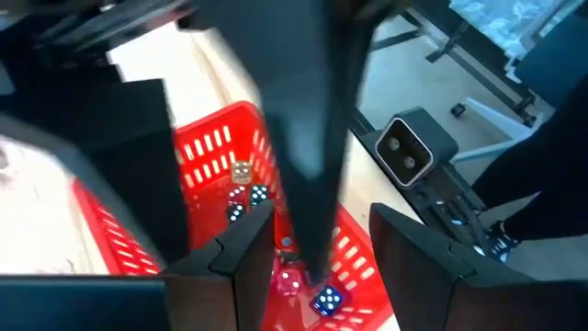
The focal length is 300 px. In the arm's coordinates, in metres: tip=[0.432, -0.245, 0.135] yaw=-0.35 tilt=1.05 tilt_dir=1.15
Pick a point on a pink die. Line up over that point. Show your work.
Pink die: pixel (288, 277)
Going straight down, the gripper lands at: (323, 219)
Offset right in the picture ≈ -0.004 m
Offset up in the picture ≈ 0.013 m (as if seen from straight overhead; perspective puts the point's pixel below the landing spot)
Picture right, in the arm's axes = (cos(yaw), sin(yaw)) = (cos(-0.35), sin(-0.35)) = (0.939, -0.343)
Picture up, in the arm's axes = (-sin(yaw), cos(yaw)) = (0.343, 0.939)
Move = offset right × picture right + offset up × picture up = -0.004 × (0.939, -0.343) + 0.013 × (0.343, 0.939) = (0.001, 0.014) m
Goal = tip + move = (0.432, -0.245) + (0.001, 0.014) = (0.433, -0.231) m
Length of the move = √(0.001² + 0.014²) = 0.014 m
Lined up before moving (within 0.02 m)? 0.014 < 0.02, so yes
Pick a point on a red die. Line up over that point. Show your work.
Red die: pixel (237, 194)
Going straight down, the gripper lands at: (323, 219)
Offset right in the picture ≈ -0.042 m
Offset up in the picture ≈ 0.065 m
Picture right, in the arm's axes = (cos(yaw), sin(yaw)) = (cos(-0.35), sin(-0.35)) = (0.939, -0.343)
Picture up, in the arm's axes = (-sin(yaw), cos(yaw)) = (0.343, 0.939)
Move = offset right × picture right + offset up × picture up = -0.042 × (0.939, -0.343) + 0.065 × (0.343, 0.939) = (-0.017, 0.075) m
Goal = tip + move = (0.432, -0.245) + (-0.017, 0.075) = (0.415, -0.170) m
Length of the move = √((-0.017)² + 0.075²) = 0.077 m
Lined up before moving (within 0.02 m)? 0.077 ≥ 0.02, so no
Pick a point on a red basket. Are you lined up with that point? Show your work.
Red basket: pixel (223, 139)
Going straight down, the gripper lands at: (323, 219)
Offset right in the picture ≈ -0.054 m
Offset up in the picture ≈ 0.092 m
Picture right, in the arm's axes = (cos(yaw), sin(yaw)) = (cos(-0.35), sin(-0.35)) = (0.939, -0.343)
Picture up, in the arm's axes = (-sin(yaw), cos(yaw)) = (0.343, 0.939)
Move = offset right × picture right + offset up × picture up = -0.054 × (0.939, -0.343) + 0.092 × (0.343, 0.939) = (-0.019, 0.105) m
Goal = tip + move = (0.432, -0.245) + (-0.019, 0.105) = (0.413, -0.140) m
Length of the move = √((-0.019)² + 0.105²) = 0.107 m
Lined up (within 0.02 m)? 0.107 ≥ 0.02, so no
